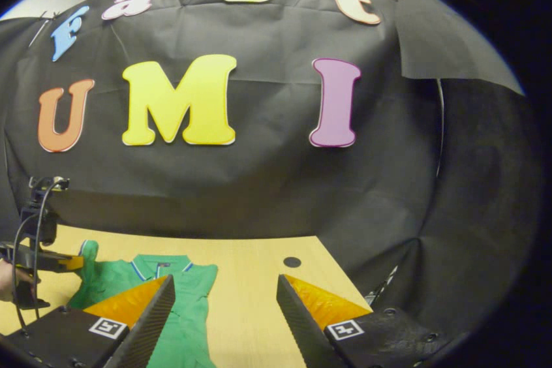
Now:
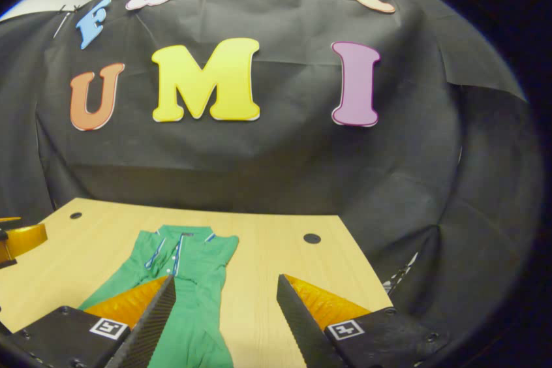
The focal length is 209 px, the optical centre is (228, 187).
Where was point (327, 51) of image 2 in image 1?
[307, 69]
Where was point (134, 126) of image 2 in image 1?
[103, 150]
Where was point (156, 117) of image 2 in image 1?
[126, 140]
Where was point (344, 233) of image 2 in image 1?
[323, 253]
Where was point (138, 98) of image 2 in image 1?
[108, 118]
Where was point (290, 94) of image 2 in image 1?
[266, 115]
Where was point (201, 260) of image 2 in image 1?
[182, 292]
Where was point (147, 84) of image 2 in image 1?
[117, 104]
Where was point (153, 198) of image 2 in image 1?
[126, 224]
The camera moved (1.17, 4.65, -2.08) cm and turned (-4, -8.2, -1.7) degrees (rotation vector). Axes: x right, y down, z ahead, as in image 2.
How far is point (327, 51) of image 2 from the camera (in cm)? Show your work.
Same point in image 1: (307, 69)
Lens distortion: too large to triangulate
Depth ≈ 45.0 cm
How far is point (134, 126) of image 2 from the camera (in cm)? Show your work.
Same point in image 1: (103, 150)
Lens distortion: too large to triangulate
Depth ≈ 63.3 cm
